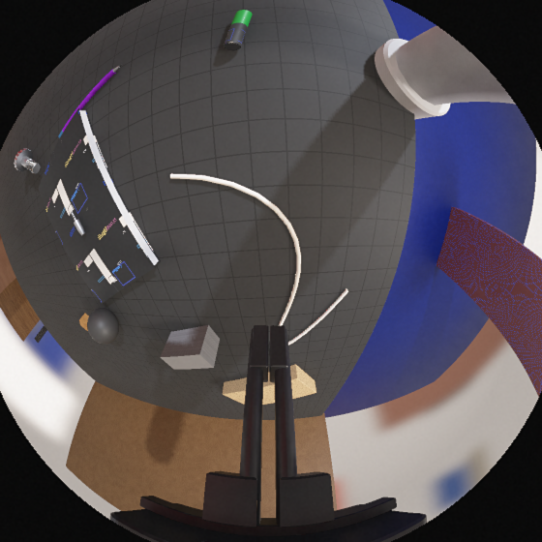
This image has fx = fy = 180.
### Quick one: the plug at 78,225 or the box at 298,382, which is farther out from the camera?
The box

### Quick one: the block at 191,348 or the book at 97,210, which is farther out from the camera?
The block

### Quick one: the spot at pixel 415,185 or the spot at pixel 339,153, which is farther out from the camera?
The spot at pixel 415,185

